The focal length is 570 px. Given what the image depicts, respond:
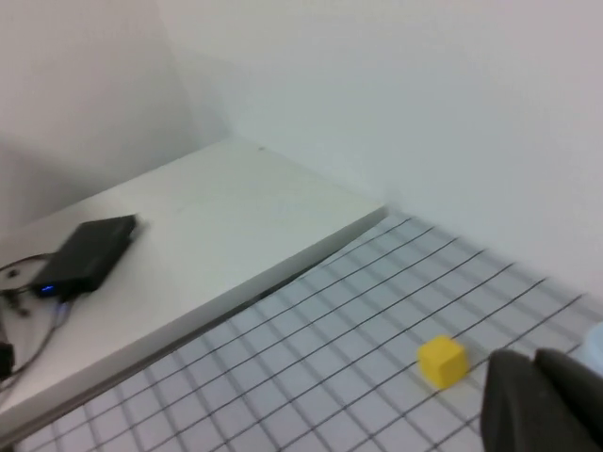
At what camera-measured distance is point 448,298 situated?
0.72 m

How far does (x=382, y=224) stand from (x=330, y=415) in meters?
0.39

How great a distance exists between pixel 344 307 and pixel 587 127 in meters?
0.36

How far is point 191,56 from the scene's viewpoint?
1.46 m

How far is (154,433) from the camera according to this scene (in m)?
0.65

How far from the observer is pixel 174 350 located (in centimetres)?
78.3

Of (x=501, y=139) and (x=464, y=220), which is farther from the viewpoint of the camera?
(x=464, y=220)

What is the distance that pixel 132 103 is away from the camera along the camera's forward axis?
4.689 feet

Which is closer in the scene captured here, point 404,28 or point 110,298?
point 404,28

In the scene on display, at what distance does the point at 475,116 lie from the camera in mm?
702

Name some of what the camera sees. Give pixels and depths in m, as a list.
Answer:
- yellow cube [441, 361]: 0.588 m

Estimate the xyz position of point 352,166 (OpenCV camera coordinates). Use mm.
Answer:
(105, -121, 1021)

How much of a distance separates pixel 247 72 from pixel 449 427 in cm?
89.4

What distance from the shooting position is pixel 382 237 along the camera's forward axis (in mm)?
883

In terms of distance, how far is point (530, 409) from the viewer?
8.8 centimetres

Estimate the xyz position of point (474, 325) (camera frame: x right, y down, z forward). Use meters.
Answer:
(0.212, 0.109, 0.675)

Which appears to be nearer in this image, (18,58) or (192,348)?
(192,348)

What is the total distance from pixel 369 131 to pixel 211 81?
0.63m
